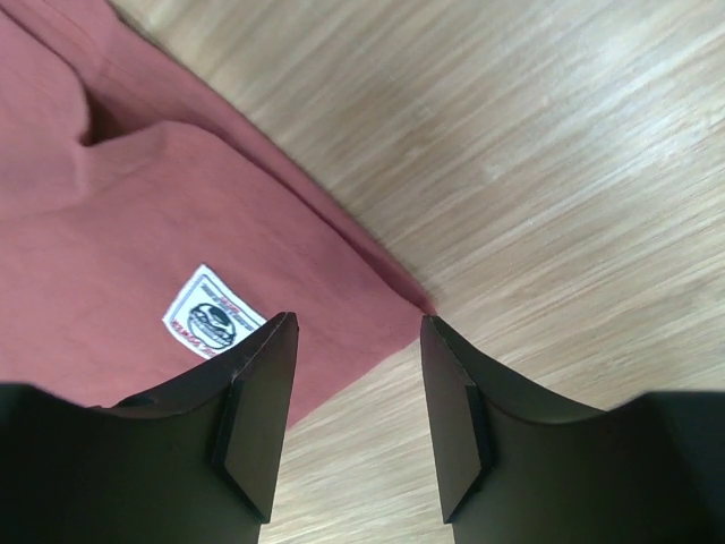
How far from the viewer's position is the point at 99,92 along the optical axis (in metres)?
0.163

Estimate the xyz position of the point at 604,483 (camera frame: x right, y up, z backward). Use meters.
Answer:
(0.023, -0.021, -0.043)

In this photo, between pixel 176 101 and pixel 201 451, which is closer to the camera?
pixel 201 451

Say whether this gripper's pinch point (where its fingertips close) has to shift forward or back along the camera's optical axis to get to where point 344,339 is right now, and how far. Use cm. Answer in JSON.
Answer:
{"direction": "forward", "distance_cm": 4.0}

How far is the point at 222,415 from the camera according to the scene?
2.93 inches

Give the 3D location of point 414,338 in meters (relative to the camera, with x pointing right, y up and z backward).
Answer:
(0.020, -0.027, -0.183)

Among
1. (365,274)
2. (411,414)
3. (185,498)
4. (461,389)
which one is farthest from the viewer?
(411,414)

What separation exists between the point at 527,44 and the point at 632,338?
4.36 inches

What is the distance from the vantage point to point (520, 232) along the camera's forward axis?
155mm

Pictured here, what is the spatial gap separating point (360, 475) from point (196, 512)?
0.170m

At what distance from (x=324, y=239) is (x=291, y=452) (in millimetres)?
123

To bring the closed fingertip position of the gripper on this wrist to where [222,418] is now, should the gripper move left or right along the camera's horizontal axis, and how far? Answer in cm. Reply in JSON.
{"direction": "left", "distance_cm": 2.1}

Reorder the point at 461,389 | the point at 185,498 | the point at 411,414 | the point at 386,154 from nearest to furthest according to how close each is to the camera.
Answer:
the point at 185,498 → the point at 461,389 → the point at 386,154 → the point at 411,414

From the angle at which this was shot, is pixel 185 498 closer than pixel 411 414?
Yes

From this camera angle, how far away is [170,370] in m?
0.218

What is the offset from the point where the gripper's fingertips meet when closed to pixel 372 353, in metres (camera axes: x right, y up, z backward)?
(0.006, -0.017, -0.041)

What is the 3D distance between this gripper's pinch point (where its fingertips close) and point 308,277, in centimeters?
3.9

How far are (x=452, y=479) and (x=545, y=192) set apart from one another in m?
0.097

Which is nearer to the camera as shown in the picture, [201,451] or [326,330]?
[201,451]

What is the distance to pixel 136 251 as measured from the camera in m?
0.191

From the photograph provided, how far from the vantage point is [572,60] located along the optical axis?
12.9 centimetres

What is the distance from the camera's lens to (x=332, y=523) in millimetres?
246

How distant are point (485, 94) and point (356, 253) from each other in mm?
71

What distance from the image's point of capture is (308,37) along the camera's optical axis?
0.141m

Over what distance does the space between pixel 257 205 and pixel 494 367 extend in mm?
111

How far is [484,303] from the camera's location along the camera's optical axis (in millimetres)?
170

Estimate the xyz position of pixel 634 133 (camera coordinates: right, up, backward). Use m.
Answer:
(0.083, 0.042, -0.134)
